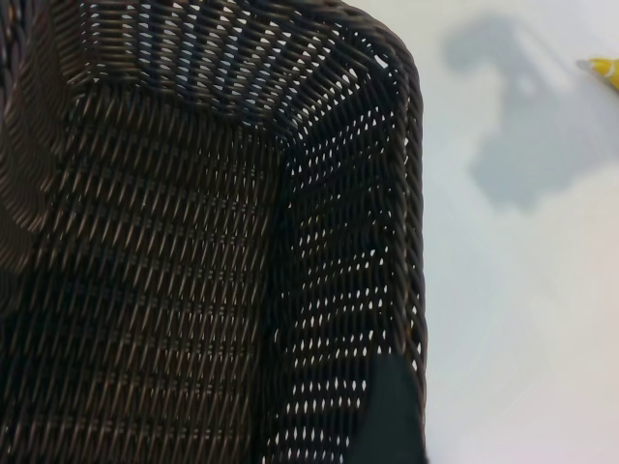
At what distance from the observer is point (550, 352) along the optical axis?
364 mm

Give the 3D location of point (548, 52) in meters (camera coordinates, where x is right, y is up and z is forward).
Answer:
(0.200, 0.143, 0.433)

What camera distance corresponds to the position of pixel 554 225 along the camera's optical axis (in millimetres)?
395

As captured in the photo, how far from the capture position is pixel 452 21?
0.39 metres

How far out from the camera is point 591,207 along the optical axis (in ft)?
1.37

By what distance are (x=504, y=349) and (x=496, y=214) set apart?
97 mm

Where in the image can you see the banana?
[605, 70]

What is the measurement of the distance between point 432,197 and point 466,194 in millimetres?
31

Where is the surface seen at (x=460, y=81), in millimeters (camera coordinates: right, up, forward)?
(110, 105, 381)

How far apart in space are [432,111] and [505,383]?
0.639 ft

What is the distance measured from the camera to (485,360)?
1.101ft

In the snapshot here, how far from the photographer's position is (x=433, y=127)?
0.36m

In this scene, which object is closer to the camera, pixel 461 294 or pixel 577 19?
pixel 461 294

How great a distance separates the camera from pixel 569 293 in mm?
388

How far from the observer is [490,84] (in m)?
0.40

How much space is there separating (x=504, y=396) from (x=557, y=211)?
6.12 inches
